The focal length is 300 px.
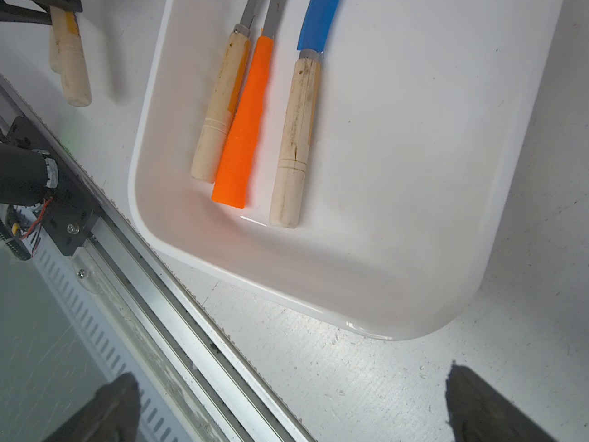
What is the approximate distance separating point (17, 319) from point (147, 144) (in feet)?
0.98

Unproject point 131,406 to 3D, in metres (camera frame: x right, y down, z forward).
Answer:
(-0.050, 0.052, 0.089)

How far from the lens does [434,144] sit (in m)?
0.23

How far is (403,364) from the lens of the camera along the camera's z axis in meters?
0.23

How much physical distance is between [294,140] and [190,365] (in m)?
0.21

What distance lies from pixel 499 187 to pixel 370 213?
8.9cm

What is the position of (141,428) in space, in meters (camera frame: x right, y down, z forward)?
(-0.149, 0.187, 0.285)

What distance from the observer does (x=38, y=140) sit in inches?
13.46

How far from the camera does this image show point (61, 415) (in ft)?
1.02

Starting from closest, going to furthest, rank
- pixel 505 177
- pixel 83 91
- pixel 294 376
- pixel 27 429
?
pixel 505 177 → pixel 294 376 → pixel 83 91 → pixel 27 429

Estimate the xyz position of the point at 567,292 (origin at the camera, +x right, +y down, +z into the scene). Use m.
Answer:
(0.167, 0.041, 0.208)

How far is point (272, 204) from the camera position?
0.796ft

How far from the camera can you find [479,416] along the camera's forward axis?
8.0cm

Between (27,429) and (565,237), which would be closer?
(565,237)

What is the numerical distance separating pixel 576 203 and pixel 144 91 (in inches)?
14.46

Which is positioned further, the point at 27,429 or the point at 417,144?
the point at 27,429

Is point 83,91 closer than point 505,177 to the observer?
No

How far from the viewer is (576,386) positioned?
0.20 meters

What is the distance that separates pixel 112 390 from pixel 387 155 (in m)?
0.21

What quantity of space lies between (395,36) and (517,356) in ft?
0.73

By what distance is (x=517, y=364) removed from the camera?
0.21 meters

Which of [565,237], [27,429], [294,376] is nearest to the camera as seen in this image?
[565,237]

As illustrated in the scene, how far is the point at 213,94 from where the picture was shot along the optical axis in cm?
25.9
